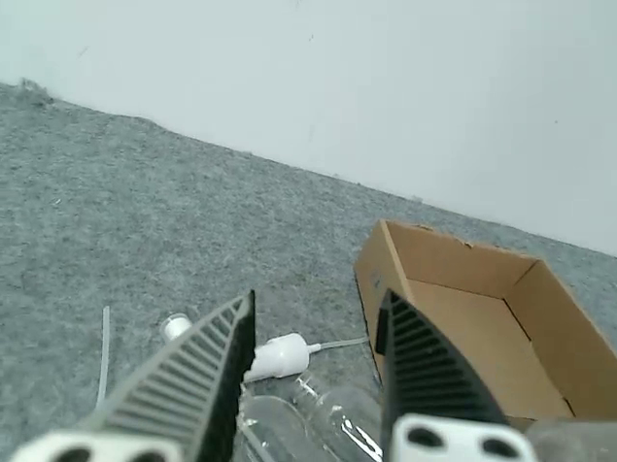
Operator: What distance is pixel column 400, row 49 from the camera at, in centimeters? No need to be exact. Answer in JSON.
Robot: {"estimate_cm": 48}
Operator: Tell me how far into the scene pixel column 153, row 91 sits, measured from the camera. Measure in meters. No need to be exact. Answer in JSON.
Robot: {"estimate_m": 0.50}
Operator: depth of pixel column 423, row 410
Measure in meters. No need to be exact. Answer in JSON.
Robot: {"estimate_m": 0.09}
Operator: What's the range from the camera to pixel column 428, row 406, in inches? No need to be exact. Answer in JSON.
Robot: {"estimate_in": 3}
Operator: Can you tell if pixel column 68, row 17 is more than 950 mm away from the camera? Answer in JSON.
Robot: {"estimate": false}
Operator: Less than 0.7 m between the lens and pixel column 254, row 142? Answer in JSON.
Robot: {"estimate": true}
